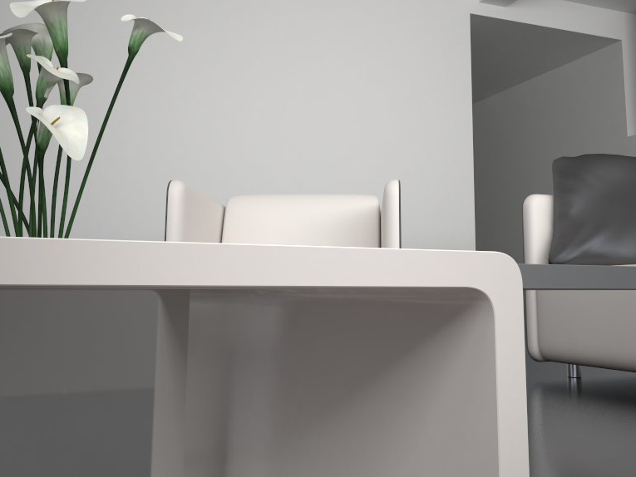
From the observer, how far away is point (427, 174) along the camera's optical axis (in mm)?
4848

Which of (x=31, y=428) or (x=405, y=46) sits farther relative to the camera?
(x=405, y=46)

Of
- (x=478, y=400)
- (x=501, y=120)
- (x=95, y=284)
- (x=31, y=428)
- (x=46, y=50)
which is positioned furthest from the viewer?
(x=501, y=120)

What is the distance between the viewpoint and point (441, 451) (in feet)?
1.15

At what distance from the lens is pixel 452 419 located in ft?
1.13

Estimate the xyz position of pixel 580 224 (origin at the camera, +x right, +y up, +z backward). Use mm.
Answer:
(935, 48, -2569)

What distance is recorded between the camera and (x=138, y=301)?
2.06 ft

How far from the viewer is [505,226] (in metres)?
6.99

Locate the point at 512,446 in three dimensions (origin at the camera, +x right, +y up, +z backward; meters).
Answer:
(0.08, -0.09, -0.31)

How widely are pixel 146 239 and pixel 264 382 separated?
372cm

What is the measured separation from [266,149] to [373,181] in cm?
74

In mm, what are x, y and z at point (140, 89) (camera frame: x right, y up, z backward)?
(-1026, 862, -4222)

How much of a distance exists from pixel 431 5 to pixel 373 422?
4.91 metres

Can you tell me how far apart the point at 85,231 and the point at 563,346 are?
8.74ft

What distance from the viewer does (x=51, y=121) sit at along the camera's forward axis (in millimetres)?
1216

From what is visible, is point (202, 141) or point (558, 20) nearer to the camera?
point (202, 141)

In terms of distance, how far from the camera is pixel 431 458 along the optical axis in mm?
359

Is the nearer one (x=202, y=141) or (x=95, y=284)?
(x=95, y=284)

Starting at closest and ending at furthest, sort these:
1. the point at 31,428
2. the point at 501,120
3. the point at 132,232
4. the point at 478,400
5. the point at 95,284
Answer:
the point at 95,284
the point at 478,400
the point at 31,428
the point at 132,232
the point at 501,120

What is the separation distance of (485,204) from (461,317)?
719cm

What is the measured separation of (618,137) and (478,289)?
5.80 meters

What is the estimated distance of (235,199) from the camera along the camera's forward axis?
304 cm

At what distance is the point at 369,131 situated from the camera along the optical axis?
4.72 metres
